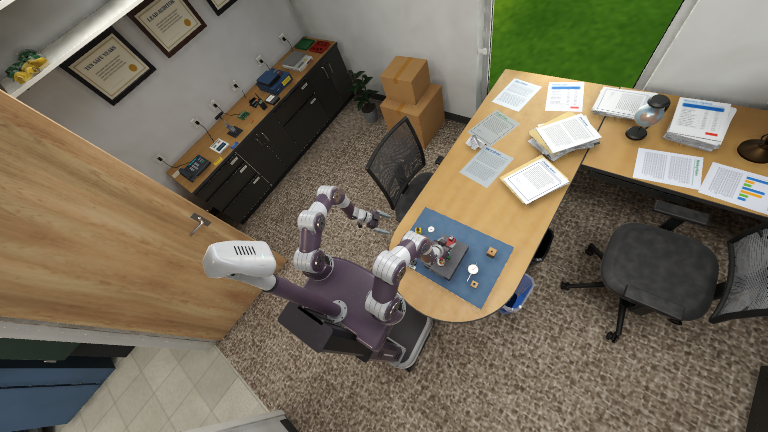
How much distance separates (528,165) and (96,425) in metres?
4.182

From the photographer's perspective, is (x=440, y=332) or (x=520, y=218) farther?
(x=440, y=332)

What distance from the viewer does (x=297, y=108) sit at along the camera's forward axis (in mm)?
3030

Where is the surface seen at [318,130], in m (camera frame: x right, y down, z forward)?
(-0.794, -1.036, 3.386)

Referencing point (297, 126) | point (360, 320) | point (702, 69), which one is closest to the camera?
point (360, 320)

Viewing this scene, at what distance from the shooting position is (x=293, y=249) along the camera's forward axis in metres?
2.830

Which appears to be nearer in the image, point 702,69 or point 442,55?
point 702,69

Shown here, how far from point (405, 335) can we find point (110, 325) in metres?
1.894

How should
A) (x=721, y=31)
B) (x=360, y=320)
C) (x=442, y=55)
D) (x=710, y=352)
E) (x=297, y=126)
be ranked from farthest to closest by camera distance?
(x=297, y=126) → (x=442, y=55) → (x=710, y=352) → (x=721, y=31) → (x=360, y=320)

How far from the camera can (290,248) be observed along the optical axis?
2.845m

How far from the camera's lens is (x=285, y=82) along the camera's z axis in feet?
9.385

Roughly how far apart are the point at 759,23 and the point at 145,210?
3.300 m

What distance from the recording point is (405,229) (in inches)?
69.79

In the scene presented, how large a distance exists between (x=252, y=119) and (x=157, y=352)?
2.442m

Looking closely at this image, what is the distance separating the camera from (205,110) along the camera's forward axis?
2819 millimetres

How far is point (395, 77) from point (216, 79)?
179.5 centimetres

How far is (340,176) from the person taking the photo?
10.236 ft

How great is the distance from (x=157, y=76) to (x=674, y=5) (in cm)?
791.5

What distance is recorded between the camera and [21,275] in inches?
53.38

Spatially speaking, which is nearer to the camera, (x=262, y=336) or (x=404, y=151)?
(x=404, y=151)

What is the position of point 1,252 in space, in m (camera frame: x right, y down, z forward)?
(-1.742, 0.166, 1.272)

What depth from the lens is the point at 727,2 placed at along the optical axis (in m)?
1.316

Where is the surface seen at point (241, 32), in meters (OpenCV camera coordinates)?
(-1.423, -1.832, 2.788)
